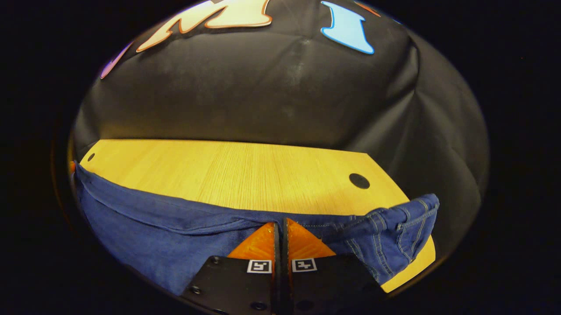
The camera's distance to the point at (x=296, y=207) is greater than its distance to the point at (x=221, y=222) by 58 mm.
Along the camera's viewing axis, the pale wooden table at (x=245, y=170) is 260 mm out.
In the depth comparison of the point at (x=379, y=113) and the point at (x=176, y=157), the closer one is the point at (x=176, y=157).
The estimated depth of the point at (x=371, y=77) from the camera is 289 mm.
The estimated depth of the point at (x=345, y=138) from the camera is 414 mm.
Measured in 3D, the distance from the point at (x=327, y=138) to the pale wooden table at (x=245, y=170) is 269 mm.
